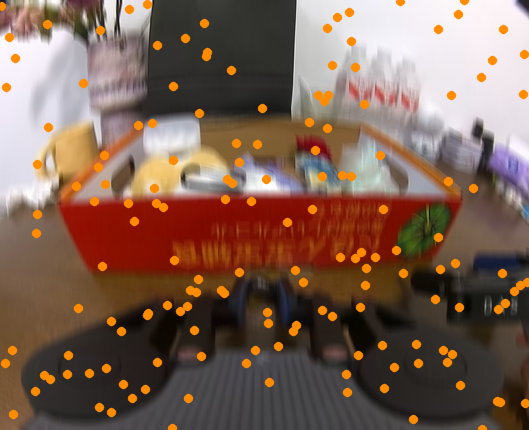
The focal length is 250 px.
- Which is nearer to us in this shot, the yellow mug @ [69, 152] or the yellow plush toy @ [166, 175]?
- The yellow plush toy.
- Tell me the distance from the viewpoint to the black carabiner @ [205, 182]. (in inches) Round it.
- 8 in.
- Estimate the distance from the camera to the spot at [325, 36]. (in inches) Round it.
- 16 in.
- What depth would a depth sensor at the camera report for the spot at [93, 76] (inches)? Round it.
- 13 in.
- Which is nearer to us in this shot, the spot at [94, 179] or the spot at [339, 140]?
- The spot at [94, 179].
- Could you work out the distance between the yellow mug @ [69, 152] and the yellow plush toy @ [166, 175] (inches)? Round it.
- 11 in.
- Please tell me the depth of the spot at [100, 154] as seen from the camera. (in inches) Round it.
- 16 in.
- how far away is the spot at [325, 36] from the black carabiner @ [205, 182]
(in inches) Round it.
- 17 in.
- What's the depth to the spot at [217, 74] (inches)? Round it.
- 14 in.
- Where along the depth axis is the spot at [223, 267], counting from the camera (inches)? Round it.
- 7 in.
